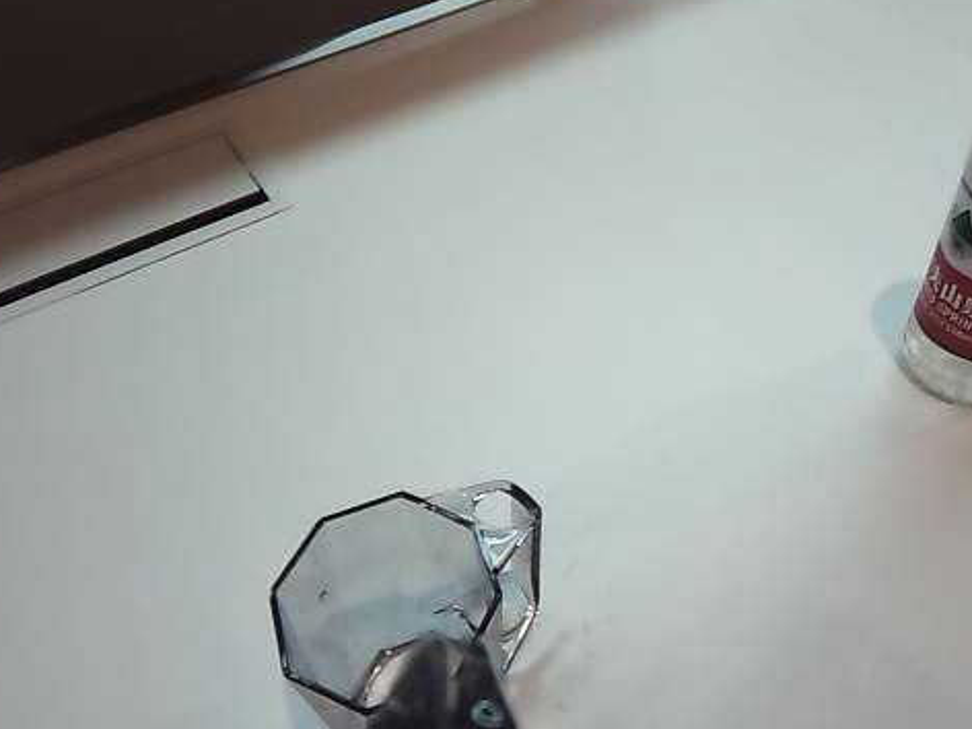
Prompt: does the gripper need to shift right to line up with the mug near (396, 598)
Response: no

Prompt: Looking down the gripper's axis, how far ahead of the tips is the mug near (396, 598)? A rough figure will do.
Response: around 22 cm

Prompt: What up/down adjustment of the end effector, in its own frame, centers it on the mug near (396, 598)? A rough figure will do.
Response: down by 22 cm

